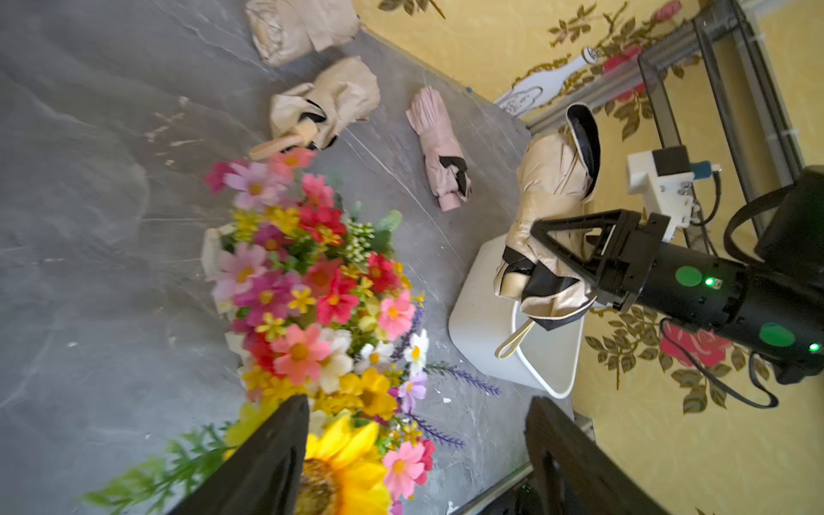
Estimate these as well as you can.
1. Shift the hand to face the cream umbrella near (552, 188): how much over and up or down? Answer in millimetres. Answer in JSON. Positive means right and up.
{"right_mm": 140, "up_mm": 9}
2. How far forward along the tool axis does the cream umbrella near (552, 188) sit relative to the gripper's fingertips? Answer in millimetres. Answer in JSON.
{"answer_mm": 224}
